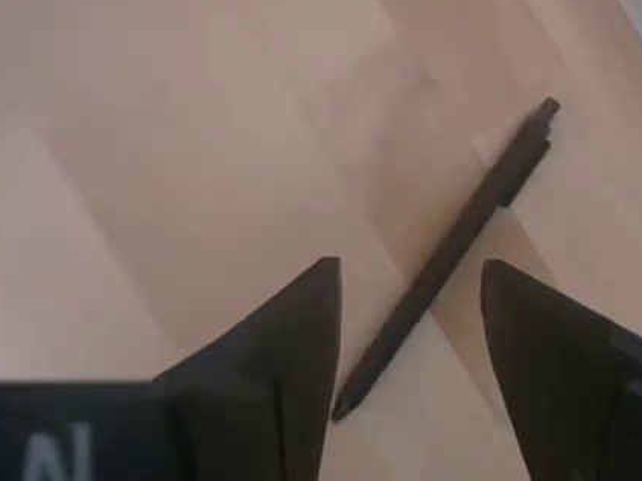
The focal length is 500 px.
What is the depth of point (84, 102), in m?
0.197
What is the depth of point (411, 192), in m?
0.194
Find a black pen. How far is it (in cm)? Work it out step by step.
Pixel: (501, 184)
Edge pixels: (334, 421), (558, 103)
Apparent span = √((558 − 334)² + (421 − 103)²) = 389 px
Actual span ≈ 15.2 cm
Depth = focal length × actual span ÷ apparent span = 500 × 15.2 ÷ 389 = 19.5 cm
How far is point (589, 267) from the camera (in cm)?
19.3
